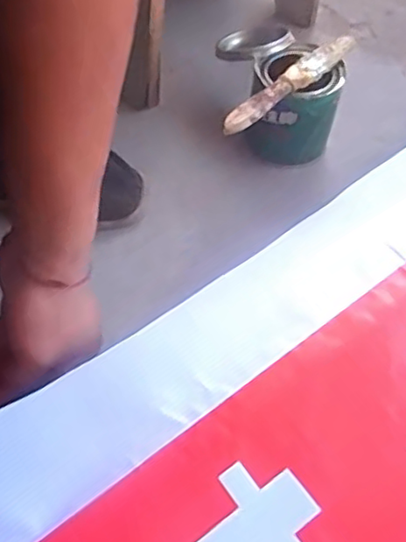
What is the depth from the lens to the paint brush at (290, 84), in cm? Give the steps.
Opposite edges: (224, 134), (353, 36)
Real span across the view ≈ 14.2 cm
Span in pixels = √((353 − 224)² + (134 − 36)²) = 162 px
Focal length ≈ 640 px
Depth = focal length × real span / span in pixels = 640 × 14.2 / 162 = 56.1 cm
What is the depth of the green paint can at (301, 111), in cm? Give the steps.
Opposite edges: (295, 43), (294, 165)
Real span across the view ≈ 11.6 cm
Span in pixels = √((295 − 294)² + (165 − 43)²) = 122 px
Depth = focal length × real span / span in pixels = 640 × 11.6 / 122 = 60.9 cm
